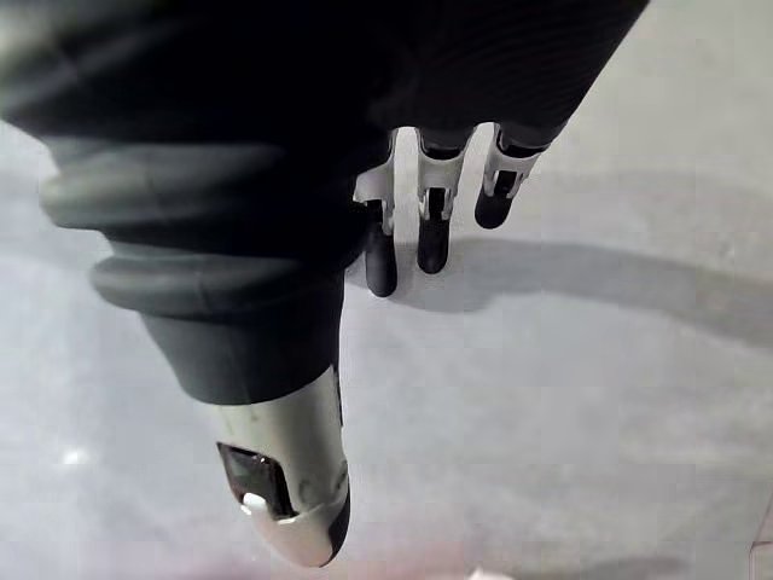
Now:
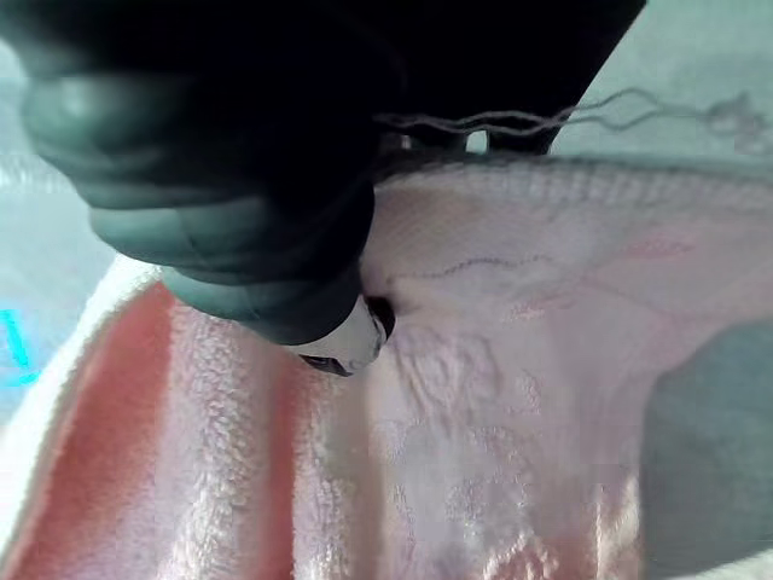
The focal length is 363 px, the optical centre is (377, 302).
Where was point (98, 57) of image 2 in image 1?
on the gripper
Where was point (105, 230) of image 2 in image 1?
moved
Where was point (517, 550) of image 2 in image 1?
out of view
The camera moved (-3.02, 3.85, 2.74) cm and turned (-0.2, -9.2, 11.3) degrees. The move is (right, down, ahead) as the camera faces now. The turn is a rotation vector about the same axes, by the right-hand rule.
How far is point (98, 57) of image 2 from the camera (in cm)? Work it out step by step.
Match in image 1: it moves with the camera, so can't triangulate
Estimated depth ≈ 4.2 cm
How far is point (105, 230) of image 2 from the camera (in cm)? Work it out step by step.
Match in image 1: it moved, so can't triangulate
Estimated depth ≈ 6.2 cm
